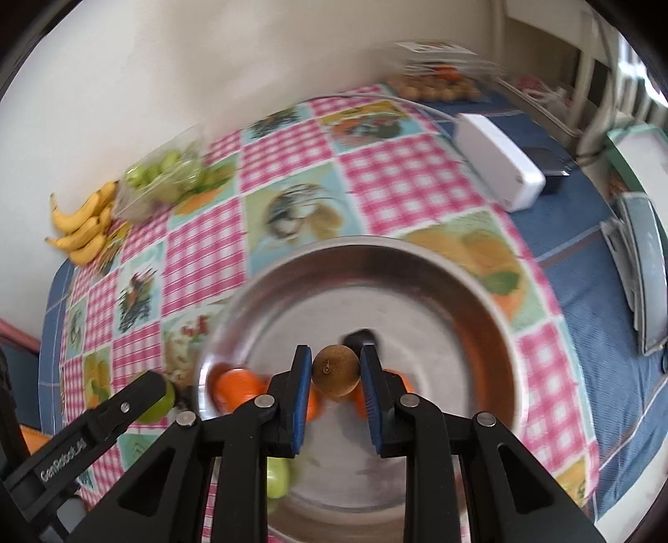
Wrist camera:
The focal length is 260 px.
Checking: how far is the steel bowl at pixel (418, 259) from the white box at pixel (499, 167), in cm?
about 13.8 centimeters
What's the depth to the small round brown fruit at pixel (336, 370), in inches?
about 4.8 inches
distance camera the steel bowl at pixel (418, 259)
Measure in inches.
about 6.8 inches
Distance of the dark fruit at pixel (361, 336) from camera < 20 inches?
yep
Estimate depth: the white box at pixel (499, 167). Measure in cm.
about 18.7 centimeters
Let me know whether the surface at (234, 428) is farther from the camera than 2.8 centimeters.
yep
